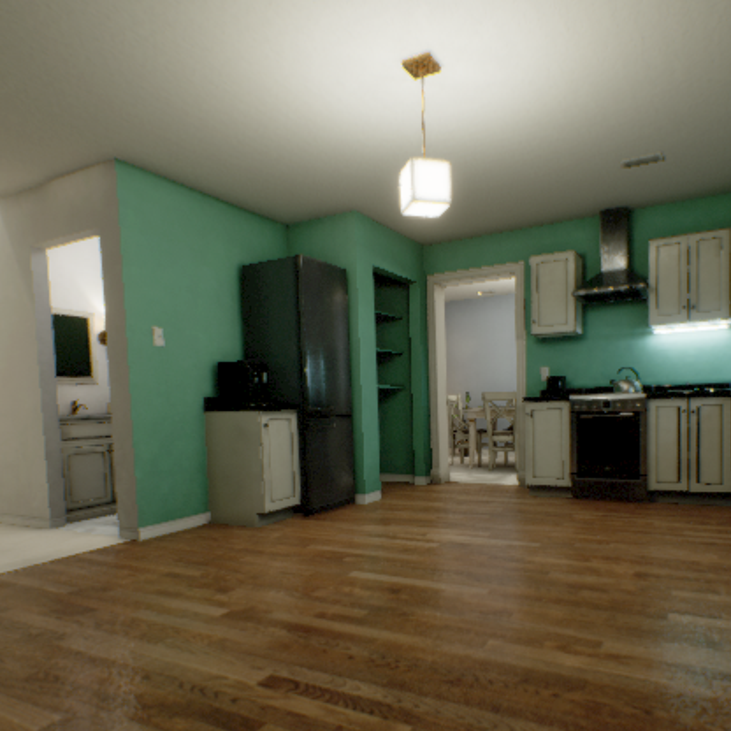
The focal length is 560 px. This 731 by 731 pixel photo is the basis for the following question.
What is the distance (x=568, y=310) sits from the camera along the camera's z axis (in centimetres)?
492

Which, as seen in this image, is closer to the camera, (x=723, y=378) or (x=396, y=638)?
(x=396, y=638)

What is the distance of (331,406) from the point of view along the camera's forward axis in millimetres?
4541

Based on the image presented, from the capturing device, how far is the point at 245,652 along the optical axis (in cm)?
193

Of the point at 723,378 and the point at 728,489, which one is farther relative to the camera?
the point at 723,378

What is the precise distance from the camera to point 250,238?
4990 mm

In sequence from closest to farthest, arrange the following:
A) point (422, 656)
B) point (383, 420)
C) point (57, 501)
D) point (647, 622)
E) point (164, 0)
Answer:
point (422, 656), point (647, 622), point (164, 0), point (57, 501), point (383, 420)

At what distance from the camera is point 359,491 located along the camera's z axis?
191 inches

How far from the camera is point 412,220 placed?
525cm

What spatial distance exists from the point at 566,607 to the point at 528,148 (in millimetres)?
2917

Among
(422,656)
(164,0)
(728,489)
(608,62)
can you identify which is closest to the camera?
(422,656)

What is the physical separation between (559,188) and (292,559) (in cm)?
343

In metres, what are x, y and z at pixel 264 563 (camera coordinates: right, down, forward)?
(-0.56, 1.12, 3.09)

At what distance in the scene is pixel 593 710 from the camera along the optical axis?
4.58 ft

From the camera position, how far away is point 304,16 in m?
2.62

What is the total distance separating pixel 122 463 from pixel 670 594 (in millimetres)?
3436

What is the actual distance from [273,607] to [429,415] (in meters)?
3.77

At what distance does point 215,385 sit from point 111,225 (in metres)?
1.27

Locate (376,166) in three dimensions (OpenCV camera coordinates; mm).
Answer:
(102, -1332, 4098)

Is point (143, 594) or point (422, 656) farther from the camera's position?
point (143, 594)

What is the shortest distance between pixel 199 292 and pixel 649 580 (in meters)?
3.61

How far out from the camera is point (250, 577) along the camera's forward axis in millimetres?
2843

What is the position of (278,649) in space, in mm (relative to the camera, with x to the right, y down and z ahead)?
(-311, 1030, 1942)
